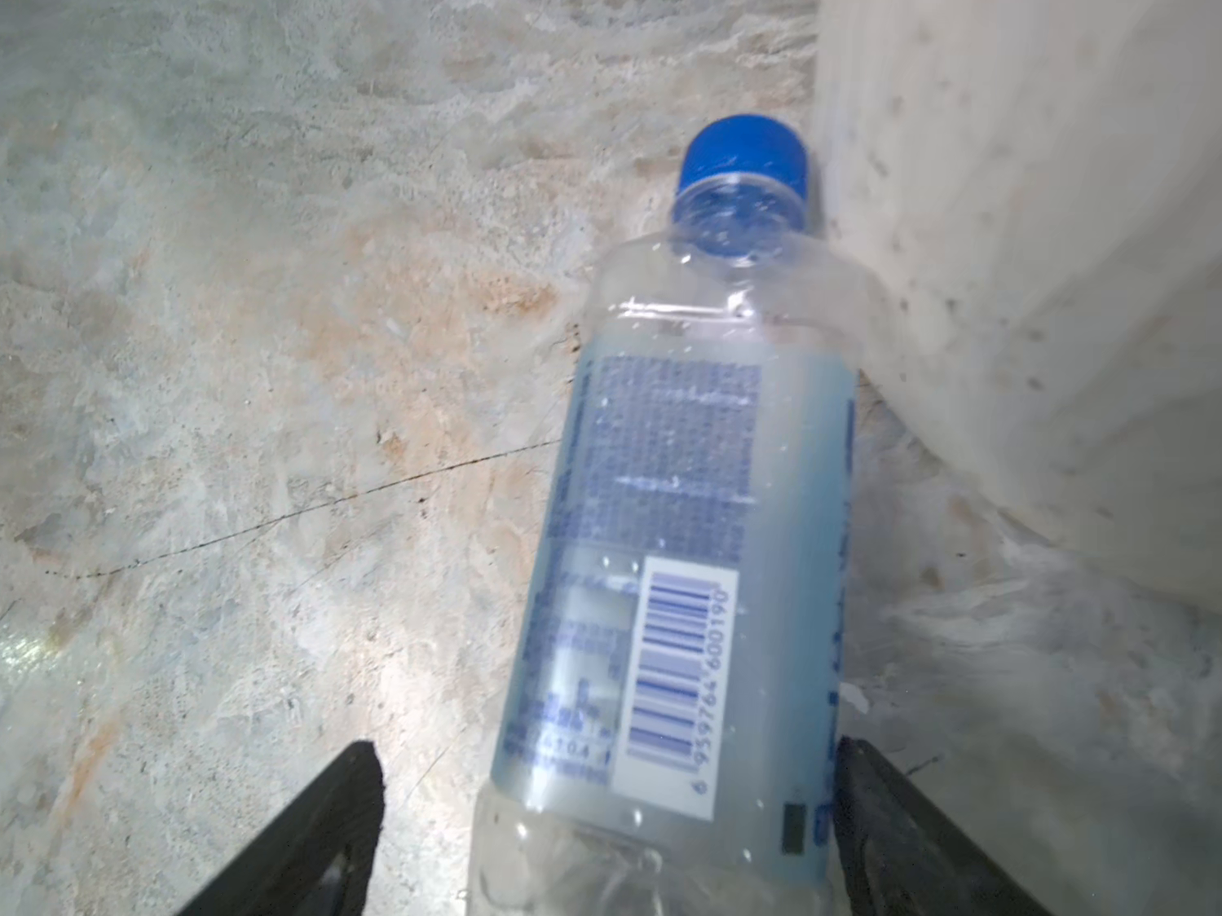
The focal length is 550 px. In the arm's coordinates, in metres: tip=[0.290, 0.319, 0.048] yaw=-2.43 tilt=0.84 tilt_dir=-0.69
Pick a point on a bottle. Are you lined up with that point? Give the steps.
Bottle: pixel (653, 803)
Spot straight below the gripper: (595, 772)
Gap right in the picture: about 0.011 m
Gap up in the picture: about -0.001 m
Picture right, in the arm's axes = (cos(yaw), sin(yaw)) = (cos(-2.43), sin(-2.43)) = (-0.757, -0.653)
Picture up, in the arm's axes = (-sin(yaw), cos(yaw)) = (0.653, -0.757)
Move = gap right * picture right + gap up * picture up = 0.011 * (-0.757, -0.653) + (-0.001) * (0.653, -0.757) = (-0.009, -0.006) m
Target = tip + move = (0.290, 0.319) + (-0.009, -0.006) = (0.281, 0.313) m
Distance to move = sqrt((-0.009)^2 + (-0.006)^2) = 0.011 m
Lined up (within 0.02 m)? 0.011 < 0.02, so yes
